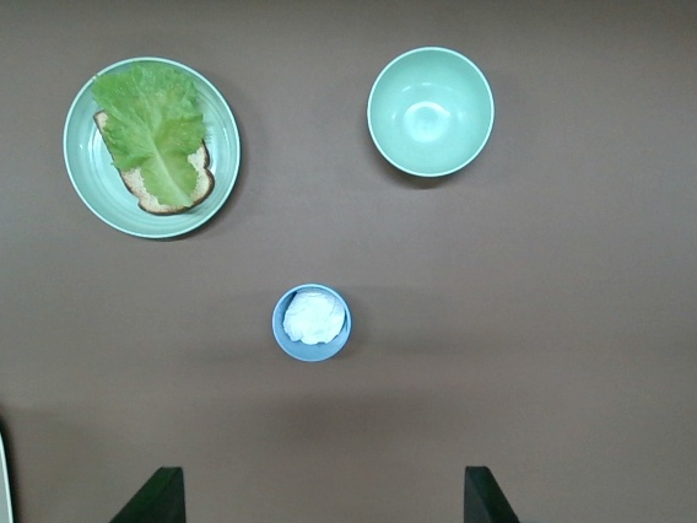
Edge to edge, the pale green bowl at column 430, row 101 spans 134 mm.
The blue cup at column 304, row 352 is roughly 90 mm across.
